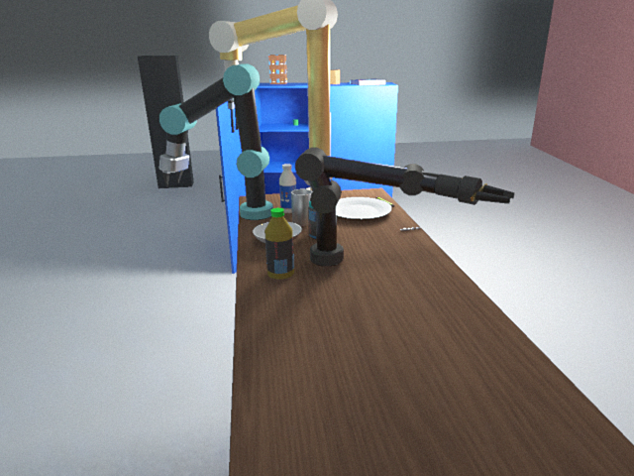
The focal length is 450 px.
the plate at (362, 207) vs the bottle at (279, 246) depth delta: 1.6ft
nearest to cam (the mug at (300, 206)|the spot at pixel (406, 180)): the spot at pixel (406, 180)
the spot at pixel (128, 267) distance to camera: 8.9ft
